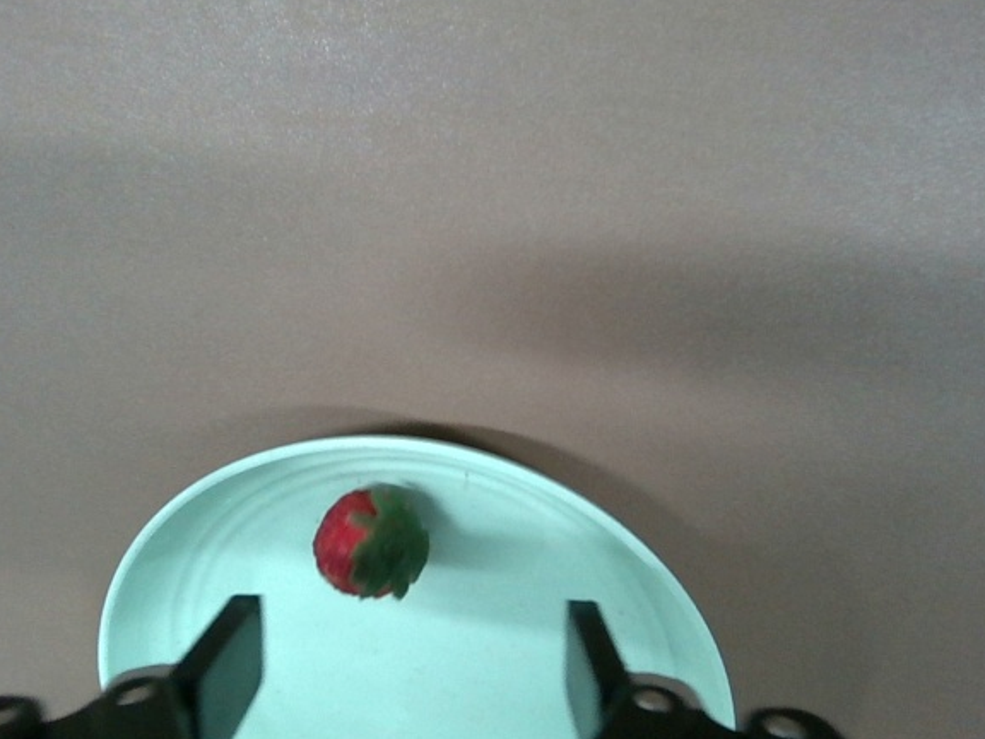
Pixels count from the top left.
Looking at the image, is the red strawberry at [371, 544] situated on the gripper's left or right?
Left
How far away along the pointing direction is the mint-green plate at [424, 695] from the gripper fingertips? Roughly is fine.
Approximately 2 in
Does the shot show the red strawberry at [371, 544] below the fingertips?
No
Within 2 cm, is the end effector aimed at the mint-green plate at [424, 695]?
No
